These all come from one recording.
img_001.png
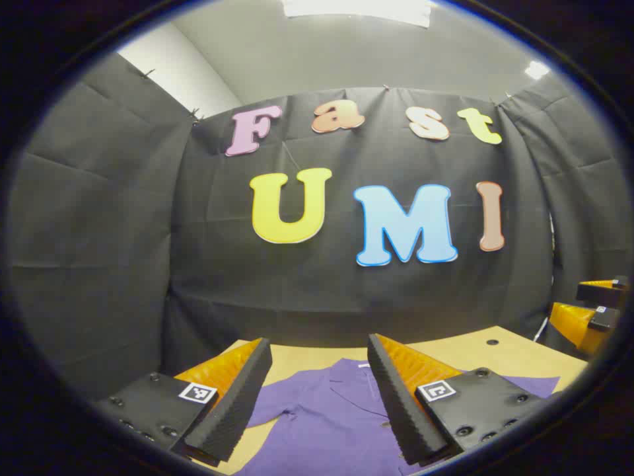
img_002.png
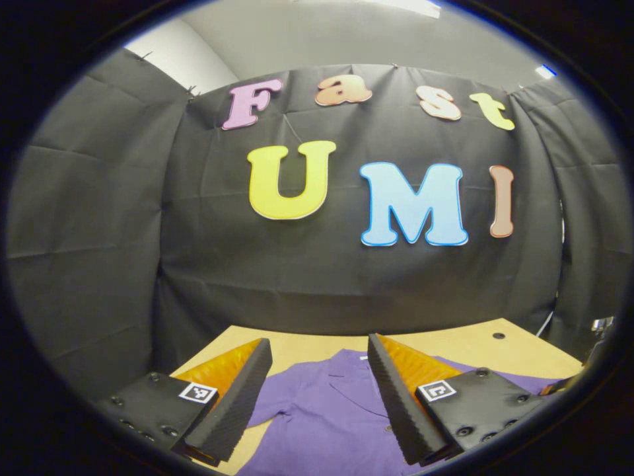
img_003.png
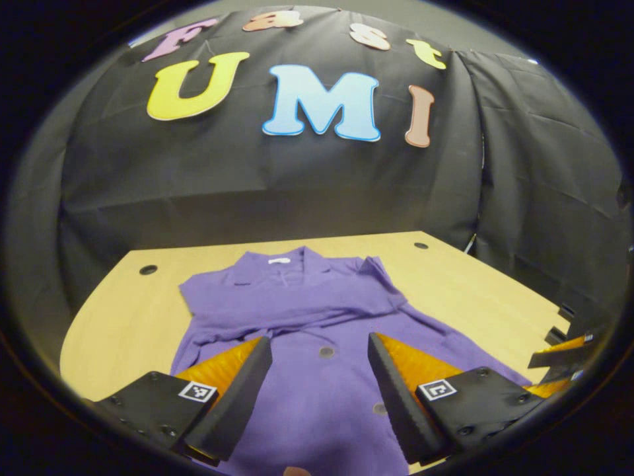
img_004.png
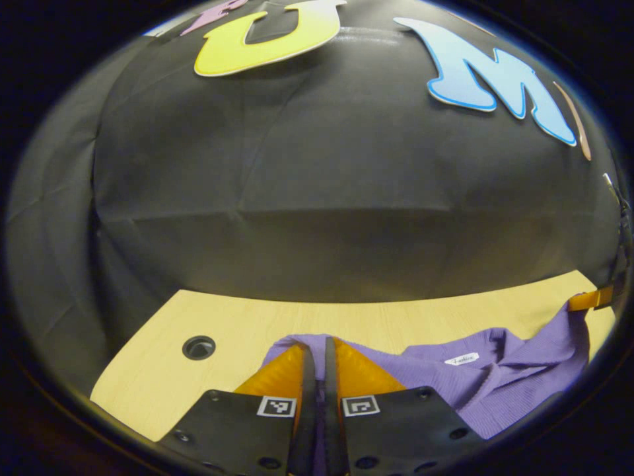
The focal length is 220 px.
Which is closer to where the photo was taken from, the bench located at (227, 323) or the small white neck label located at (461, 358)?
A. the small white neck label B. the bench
A
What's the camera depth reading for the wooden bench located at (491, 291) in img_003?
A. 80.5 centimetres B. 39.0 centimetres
B
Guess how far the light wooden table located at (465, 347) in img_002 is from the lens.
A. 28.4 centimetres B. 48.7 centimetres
B
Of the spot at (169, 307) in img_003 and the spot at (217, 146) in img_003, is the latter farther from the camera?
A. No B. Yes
B
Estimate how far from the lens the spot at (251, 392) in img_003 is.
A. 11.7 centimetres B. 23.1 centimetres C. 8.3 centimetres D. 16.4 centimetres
C
